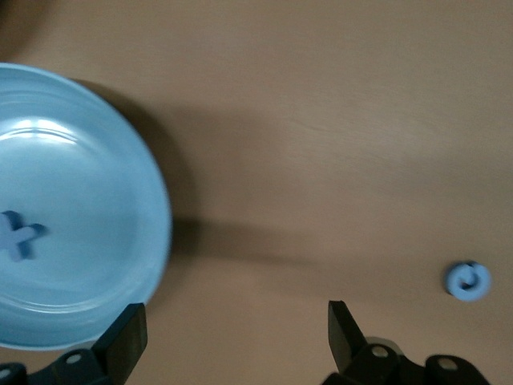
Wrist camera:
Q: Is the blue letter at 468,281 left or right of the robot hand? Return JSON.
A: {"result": "right"}
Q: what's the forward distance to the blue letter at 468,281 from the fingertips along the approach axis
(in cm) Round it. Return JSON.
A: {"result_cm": 8}
